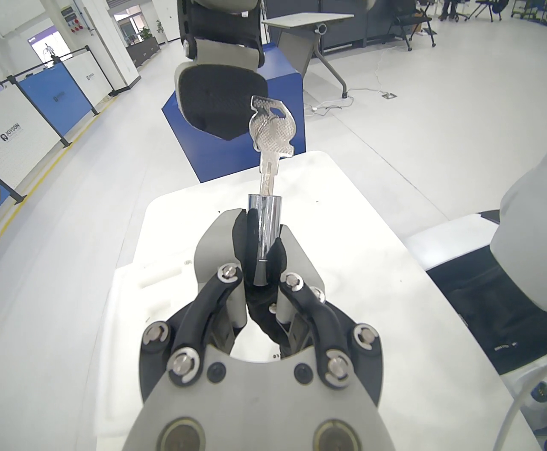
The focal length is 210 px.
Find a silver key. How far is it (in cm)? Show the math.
Position in the image: (272, 132)
Edge pixels: (253, 145), (291, 145)
Apparent size = 291 − 253 = 38 px
Physical size ≈ 2.1 cm
Distance = focal length × physical size ÷ apparent size = 210 × 2.1 ÷ 38 = 11.6 cm
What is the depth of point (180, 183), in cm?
179.0
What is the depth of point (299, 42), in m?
2.049
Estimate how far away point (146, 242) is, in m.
0.544
